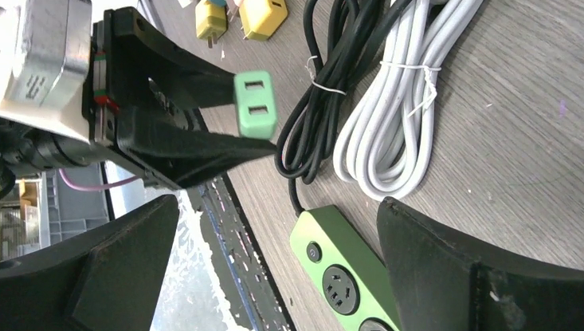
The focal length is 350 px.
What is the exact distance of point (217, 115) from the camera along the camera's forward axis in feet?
1.527

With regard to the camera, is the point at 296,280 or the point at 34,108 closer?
the point at 34,108

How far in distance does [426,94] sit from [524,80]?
0.050 metres

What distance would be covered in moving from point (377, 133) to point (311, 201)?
0.397ft

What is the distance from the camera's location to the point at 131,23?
0.195 meters

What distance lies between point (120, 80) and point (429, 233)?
7.10 inches

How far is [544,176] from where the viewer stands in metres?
0.179

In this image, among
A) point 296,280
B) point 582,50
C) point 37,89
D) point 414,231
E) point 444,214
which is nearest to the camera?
point 414,231

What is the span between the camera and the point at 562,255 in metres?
0.175

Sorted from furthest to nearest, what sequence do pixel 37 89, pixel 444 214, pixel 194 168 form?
pixel 194 168 > pixel 444 214 > pixel 37 89

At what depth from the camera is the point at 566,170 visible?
0.172 meters

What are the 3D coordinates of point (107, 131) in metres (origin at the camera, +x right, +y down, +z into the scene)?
(-0.099, -0.018, 0.181)

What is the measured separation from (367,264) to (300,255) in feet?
0.201

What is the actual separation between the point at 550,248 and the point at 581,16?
11.4 centimetres

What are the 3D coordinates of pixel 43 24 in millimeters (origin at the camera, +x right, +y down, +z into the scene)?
(-97, -55, 129)

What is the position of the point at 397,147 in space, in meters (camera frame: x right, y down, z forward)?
(0.073, -0.013, 0.238)

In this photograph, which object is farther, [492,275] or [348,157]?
[348,157]

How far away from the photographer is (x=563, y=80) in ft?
0.563

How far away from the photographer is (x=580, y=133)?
167mm

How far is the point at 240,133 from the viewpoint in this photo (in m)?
0.240

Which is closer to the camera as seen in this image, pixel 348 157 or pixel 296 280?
pixel 348 157

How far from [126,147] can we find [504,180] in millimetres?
206

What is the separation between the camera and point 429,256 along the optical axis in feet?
0.320
